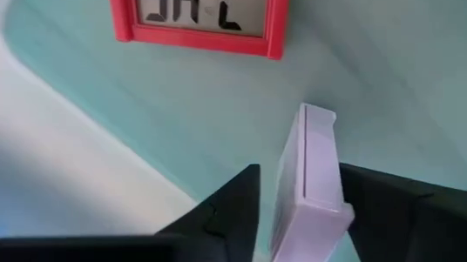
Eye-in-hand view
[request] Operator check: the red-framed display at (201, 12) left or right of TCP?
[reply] For the red-framed display at (201, 12), it's left.
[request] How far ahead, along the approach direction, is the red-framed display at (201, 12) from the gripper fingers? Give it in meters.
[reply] Around 0.011 m forward.
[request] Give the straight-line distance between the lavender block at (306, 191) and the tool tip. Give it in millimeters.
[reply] 26 mm, roughly.
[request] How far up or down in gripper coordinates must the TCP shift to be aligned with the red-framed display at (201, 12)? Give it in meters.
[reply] The gripper should go 0.059 m up.
